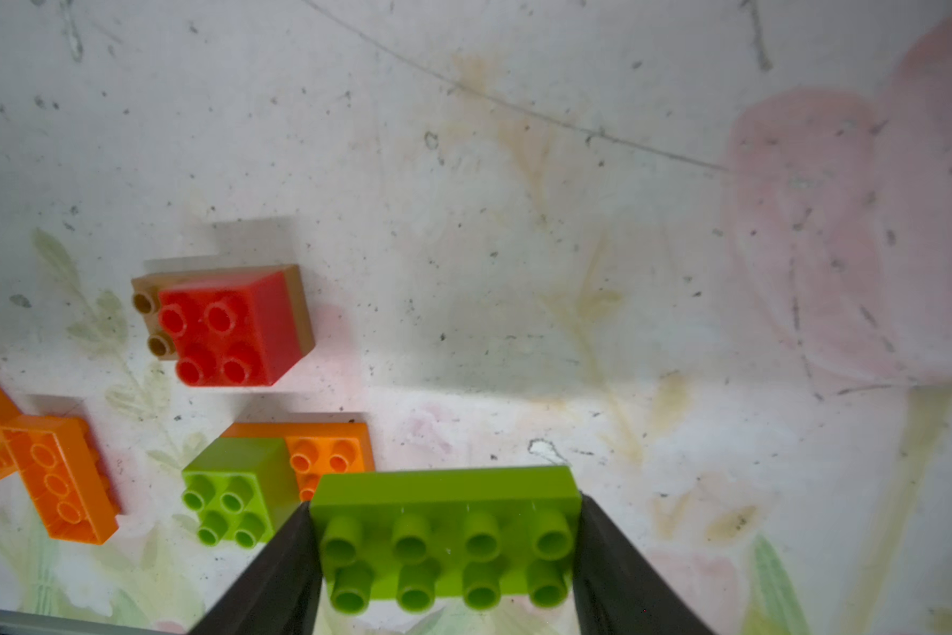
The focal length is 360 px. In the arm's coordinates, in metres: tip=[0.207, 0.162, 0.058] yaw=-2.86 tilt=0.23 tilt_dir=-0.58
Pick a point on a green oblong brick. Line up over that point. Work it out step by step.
Green oblong brick: pixel (444, 547)
Where the gripper would land: (444, 518)
Offset right in the image ≈ 0.001 m
Offset up in the image ≈ 0.001 m
Image right, in the arm's axes = (cos(yaw), sin(yaw)) = (cos(-2.86), sin(-2.86)) = (-0.961, -0.278)
Image up, in the arm's axes = (-sin(yaw), cos(yaw)) = (0.278, -0.961)
Move = offset right × image right + offset up × image up = 0.001 × (-0.961, -0.278) + 0.001 × (0.278, -0.961) = (-0.001, -0.001) m
Goal = tip + move = (0.207, 0.162) + (-0.001, -0.001) = (0.206, 0.161) m
Distance to move = √((-0.001)² + (-0.001)²) = 0.001 m
Already lined up (within 0.02 m)? 0.001 < 0.02, so yes
